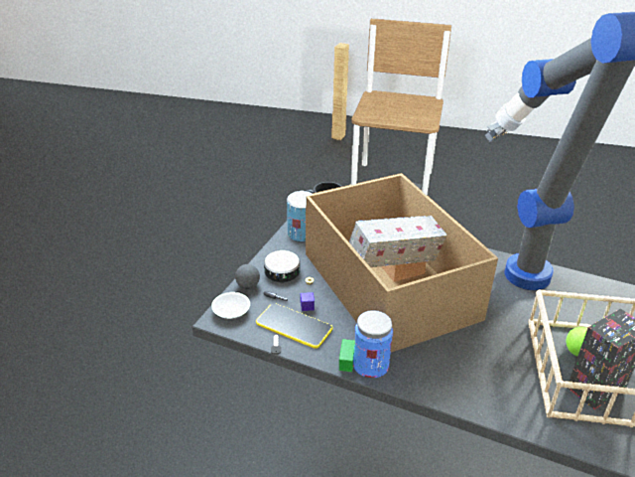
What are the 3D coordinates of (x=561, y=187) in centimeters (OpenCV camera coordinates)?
(50.4, -10.6, 133.3)

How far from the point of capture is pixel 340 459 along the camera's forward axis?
2.15 meters

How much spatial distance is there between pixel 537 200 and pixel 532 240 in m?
0.11

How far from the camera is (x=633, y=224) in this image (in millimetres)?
3336

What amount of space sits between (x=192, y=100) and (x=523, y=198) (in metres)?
3.51

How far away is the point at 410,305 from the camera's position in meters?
1.27

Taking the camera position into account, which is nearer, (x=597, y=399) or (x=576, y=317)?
(x=597, y=399)

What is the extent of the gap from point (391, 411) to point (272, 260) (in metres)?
1.05

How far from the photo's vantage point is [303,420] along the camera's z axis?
227.4 cm

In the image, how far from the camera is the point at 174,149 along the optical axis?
3.94 m

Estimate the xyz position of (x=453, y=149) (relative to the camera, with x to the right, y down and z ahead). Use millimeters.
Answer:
(846, -551, 3993)

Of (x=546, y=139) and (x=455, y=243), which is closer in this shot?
(x=455, y=243)

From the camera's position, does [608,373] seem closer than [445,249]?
Yes

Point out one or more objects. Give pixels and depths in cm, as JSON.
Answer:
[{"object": "phone", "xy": [295, 325], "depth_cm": 137.4}]

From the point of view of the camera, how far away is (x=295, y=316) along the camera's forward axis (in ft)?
4.58

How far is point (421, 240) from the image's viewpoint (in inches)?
55.27

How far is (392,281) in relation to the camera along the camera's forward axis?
1.51 metres

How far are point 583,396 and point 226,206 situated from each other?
250.6cm
